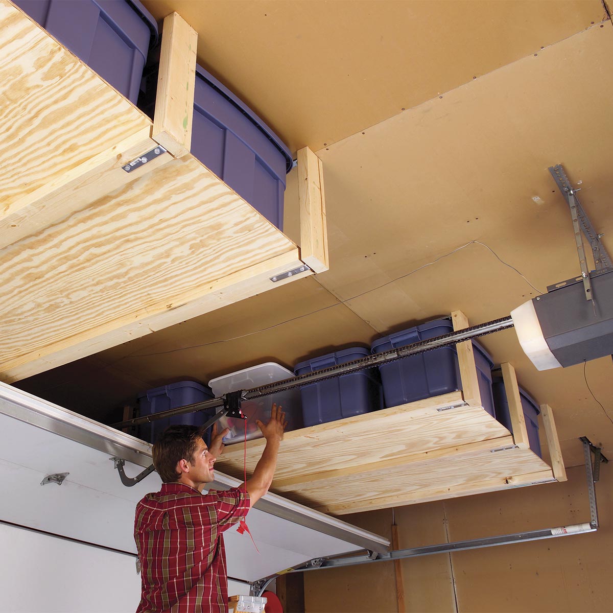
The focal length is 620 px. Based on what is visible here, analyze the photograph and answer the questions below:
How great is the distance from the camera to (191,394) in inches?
126

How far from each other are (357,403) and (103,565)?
1.52m

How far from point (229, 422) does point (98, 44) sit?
1.98 meters

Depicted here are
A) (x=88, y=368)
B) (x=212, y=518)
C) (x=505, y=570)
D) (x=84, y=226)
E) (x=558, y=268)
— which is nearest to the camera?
(x=84, y=226)

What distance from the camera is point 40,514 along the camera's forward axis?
2.69 metres

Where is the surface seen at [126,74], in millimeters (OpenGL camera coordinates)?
(-430, 555, -1485)

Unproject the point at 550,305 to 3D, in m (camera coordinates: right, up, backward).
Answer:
(0.73, 0.00, -1.86)

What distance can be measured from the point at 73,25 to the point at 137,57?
0.67ft

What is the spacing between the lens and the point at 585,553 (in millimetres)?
3975

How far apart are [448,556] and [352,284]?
271 centimetres

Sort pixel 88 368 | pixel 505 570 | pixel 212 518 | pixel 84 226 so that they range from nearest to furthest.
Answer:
pixel 84 226 < pixel 212 518 < pixel 88 368 < pixel 505 570

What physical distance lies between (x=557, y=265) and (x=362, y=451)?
1.24 m

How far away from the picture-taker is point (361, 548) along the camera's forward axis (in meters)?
4.00

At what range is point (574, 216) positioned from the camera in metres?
2.14

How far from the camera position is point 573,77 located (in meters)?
1.79

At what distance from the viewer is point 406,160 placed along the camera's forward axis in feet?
6.77

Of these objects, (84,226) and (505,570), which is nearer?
(84,226)

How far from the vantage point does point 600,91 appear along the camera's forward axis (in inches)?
71.9

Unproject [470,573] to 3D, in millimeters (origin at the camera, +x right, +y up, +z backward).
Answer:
(1120, -1830, -4254)

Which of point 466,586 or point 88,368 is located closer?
point 88,368

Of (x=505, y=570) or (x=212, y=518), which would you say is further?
(x=505, y=570)

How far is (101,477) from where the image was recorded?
8.25 ft

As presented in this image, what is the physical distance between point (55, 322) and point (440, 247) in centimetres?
144
